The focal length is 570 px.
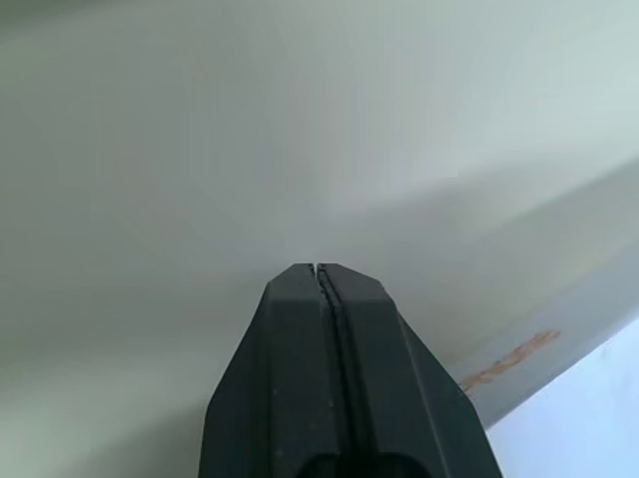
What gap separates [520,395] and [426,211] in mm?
44

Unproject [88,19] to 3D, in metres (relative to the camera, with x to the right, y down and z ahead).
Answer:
(-0.041, -0.039, 0.097)

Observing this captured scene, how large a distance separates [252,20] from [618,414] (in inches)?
4.17

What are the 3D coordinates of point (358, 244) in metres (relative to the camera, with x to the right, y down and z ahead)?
(0.008, 0.001, 0.120)

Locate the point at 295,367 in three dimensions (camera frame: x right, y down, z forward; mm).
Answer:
(-3, 15, 66)

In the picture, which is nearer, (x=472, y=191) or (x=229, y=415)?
(x=229, y=415)

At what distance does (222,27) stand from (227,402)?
75 mm

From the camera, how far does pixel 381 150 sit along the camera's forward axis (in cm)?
12.6

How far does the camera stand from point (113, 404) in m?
0.095

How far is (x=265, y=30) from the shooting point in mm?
114

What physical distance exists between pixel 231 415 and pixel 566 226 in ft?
0.363

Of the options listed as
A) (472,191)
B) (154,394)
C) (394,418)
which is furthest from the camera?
(472,191)

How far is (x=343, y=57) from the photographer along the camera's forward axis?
12.3cm

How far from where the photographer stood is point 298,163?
116mm

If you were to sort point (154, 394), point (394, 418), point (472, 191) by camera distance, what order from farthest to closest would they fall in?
point (472, 191) → point (154, 394) → point (394, 418)

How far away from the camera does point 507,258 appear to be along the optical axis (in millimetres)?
135

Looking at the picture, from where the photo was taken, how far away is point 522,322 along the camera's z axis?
131 mm

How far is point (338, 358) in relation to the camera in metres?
0.070

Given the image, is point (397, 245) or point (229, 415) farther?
point (397, 245)

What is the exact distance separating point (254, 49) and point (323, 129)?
0.84 inches

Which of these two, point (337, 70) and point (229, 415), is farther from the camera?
point (337, 70)

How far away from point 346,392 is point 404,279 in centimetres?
5.9

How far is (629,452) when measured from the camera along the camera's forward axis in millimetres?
115
